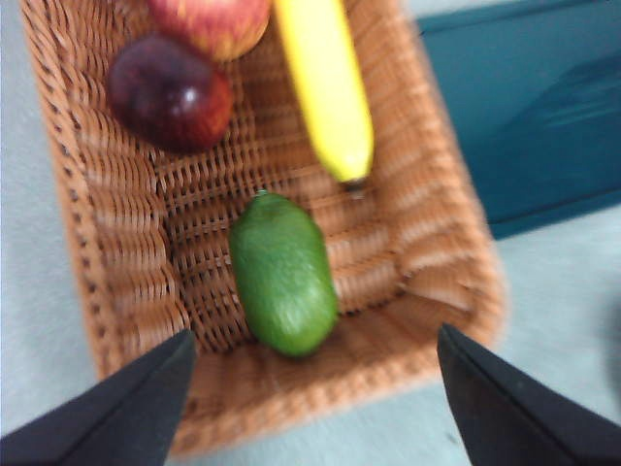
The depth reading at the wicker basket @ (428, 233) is 24.7 cm.
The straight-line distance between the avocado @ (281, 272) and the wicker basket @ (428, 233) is 8.9 cm.
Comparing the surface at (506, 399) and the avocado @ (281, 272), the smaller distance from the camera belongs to the surface at (506, 399).
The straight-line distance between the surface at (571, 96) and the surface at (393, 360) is 23.7 cm.
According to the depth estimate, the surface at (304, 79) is 25.1 cm from the camera.
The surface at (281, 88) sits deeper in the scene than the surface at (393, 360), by 7.2 cm.
